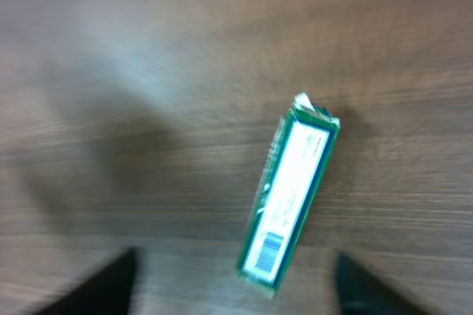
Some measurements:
Input: Compute the left/right, up/down and forward/back components of the move to the teal packet at <307, 131>, in the hand frame.
Output: 0.034 m to the right, then 0.025 m up, then 0.059 m forward
